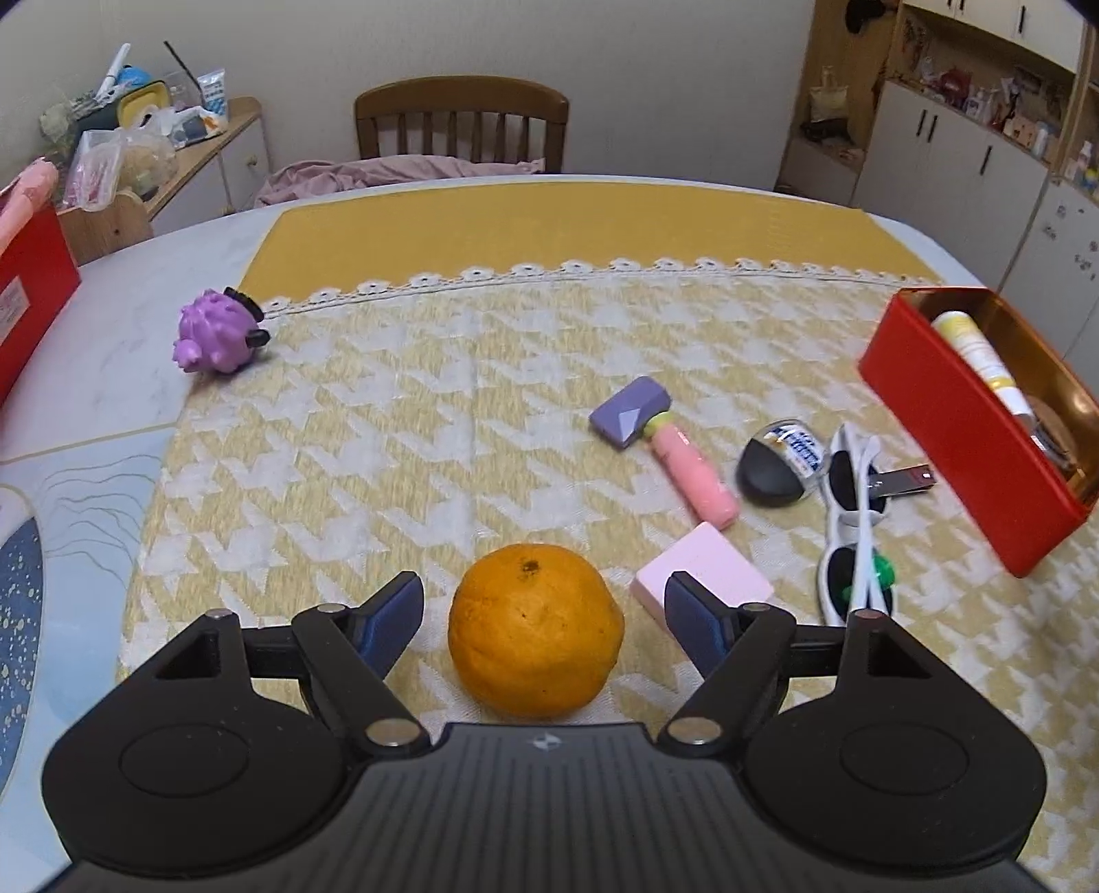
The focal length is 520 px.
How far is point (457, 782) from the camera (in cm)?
5.1
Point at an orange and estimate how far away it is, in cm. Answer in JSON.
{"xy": [536, 632], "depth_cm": 12.3}
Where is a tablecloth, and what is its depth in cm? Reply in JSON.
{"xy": [413, 426], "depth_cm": 23.9}
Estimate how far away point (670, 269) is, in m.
0.35
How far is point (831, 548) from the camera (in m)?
0.20
